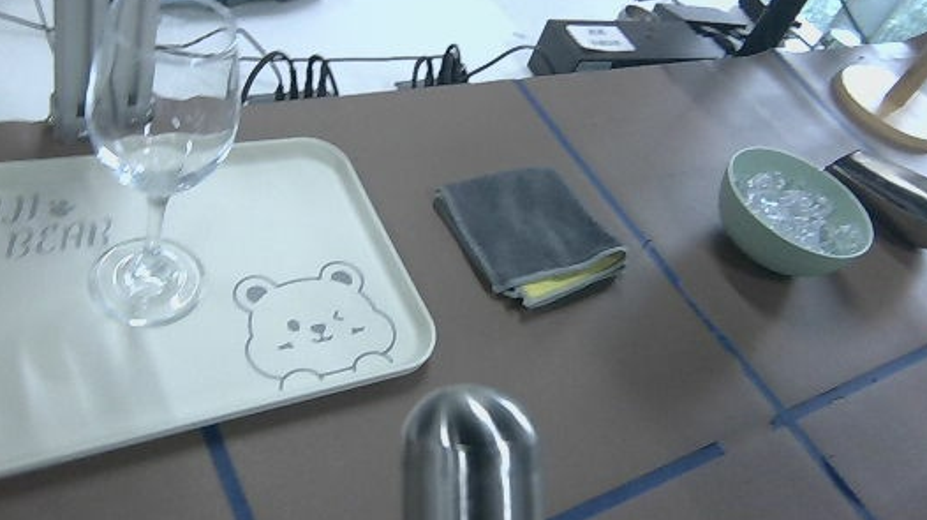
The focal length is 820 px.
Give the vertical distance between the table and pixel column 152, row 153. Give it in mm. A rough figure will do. 136mm
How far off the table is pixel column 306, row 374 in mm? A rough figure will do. 0mm
